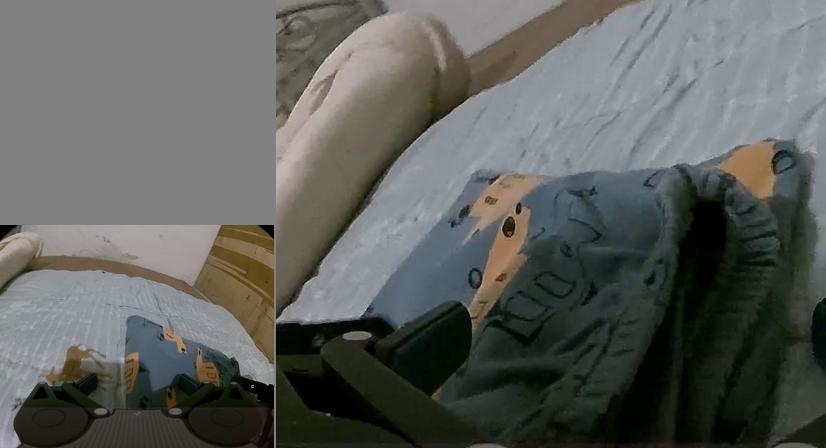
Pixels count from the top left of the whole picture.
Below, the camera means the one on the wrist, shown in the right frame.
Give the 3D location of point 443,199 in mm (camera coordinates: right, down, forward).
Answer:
(-102, -22, 495)

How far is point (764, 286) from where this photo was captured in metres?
0.14

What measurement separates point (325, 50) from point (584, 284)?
1.86 meters

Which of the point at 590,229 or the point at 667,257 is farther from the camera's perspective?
the point at 590,229

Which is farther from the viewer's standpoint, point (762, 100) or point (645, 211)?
point (762, 100)

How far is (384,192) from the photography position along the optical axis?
28.60 inches

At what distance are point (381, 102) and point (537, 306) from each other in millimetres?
790

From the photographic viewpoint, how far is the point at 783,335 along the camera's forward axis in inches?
5.41

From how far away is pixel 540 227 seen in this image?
212 mm

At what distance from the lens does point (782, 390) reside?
4.92 inches

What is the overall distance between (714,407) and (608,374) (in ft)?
0.09

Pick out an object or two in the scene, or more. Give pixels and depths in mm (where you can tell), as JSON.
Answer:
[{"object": "pants", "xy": [637, 257]}, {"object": "rolled cream quilt", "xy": [305, 172], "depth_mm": 709}]

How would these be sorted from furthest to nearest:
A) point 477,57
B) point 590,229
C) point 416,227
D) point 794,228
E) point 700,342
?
point 477,57
point 416,227
point 590,229
point 794,228
point 700,342

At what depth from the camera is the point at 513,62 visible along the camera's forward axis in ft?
3.93

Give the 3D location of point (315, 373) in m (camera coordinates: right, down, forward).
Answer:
(-0.043, 0.027, 0.086)

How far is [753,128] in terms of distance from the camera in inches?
9.15

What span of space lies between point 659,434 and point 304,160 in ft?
2.38

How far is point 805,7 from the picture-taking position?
285 mm
